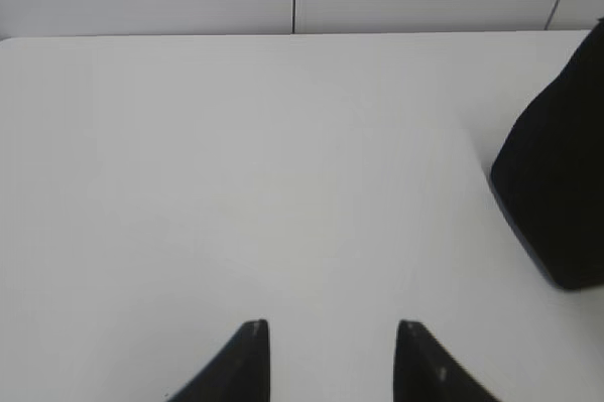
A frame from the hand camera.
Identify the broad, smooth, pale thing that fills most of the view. It looks like a plain white tabletop.
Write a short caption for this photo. Gripper above a mostly bare white surface
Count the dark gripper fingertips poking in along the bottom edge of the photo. There are two dark gripper fingertips.
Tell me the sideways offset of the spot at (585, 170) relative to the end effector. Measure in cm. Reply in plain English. Estimate: 18.9 centimeters to the right.
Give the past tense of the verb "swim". Swam
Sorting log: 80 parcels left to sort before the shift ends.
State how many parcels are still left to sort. 80 parcels
